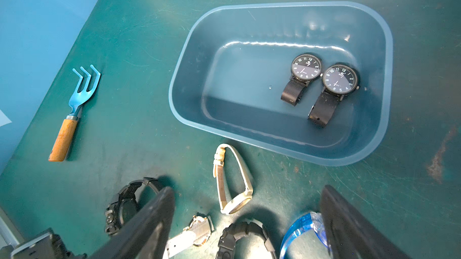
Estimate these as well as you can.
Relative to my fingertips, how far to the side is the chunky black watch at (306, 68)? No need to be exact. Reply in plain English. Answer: The sideways correction needed to align the end effector with the chunky black watch at (306, 68) is 9 cm right.
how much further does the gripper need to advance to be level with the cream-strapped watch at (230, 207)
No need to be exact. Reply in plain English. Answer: The along-axis distance from the fingertips to the cream-strapped watch at (230, 207) works out to 6 cm.
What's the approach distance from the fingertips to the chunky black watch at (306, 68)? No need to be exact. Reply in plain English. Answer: For the fingertips to be even with the chunky black watch at (306, 68), the arm must advance 17 cm.
